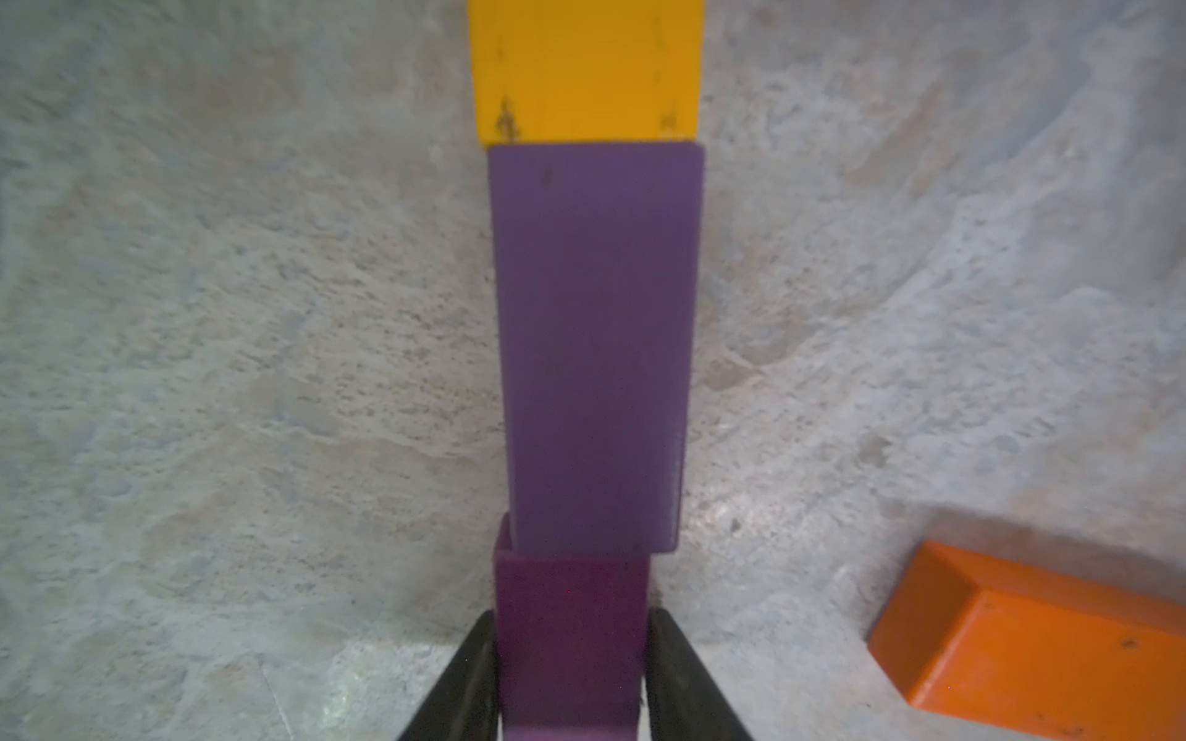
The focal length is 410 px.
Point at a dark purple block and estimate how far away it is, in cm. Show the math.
Pixel: (572, 596)
Opposite edges: (495, 636), (646, 636)
Span in pixels = 646 - 495 = 151 px
Actual span: about 2.8 cm
Depth = focal length * actual span / span in pixels = 410 * 2.8 / 151 = 7.6 cm
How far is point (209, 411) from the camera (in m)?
0.079
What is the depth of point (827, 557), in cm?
8.7
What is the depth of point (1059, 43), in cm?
6.1
